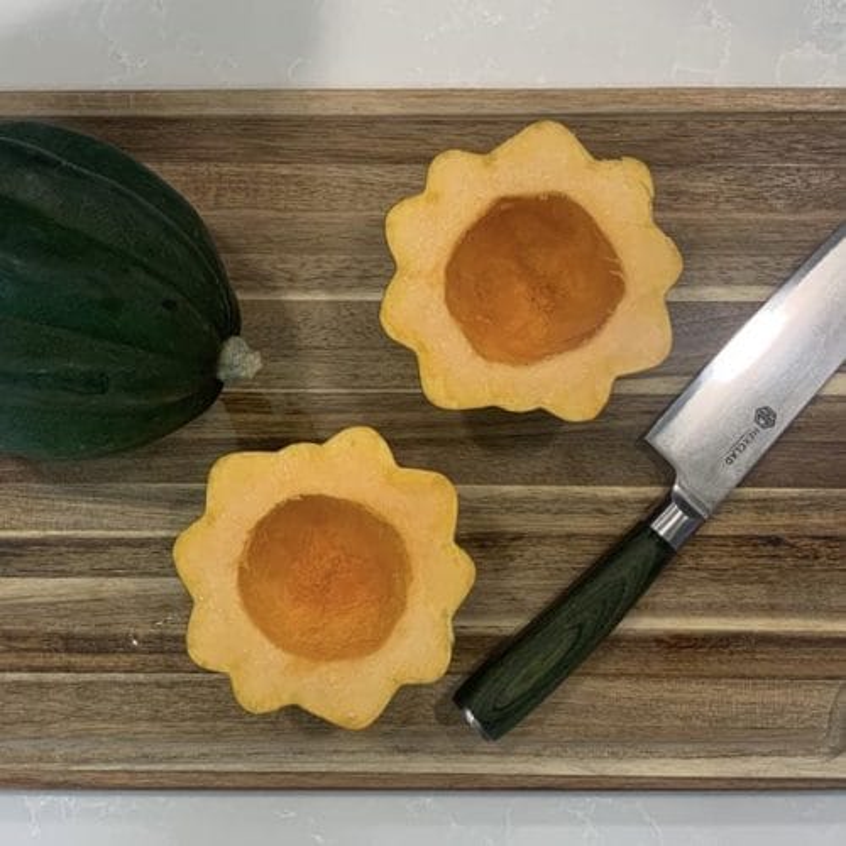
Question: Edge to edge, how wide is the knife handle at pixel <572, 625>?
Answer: About 2.6 centimeters

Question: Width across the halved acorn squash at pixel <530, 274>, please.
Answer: About 11.9 centimeters

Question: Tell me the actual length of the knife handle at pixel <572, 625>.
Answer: About 13.1 centimeters

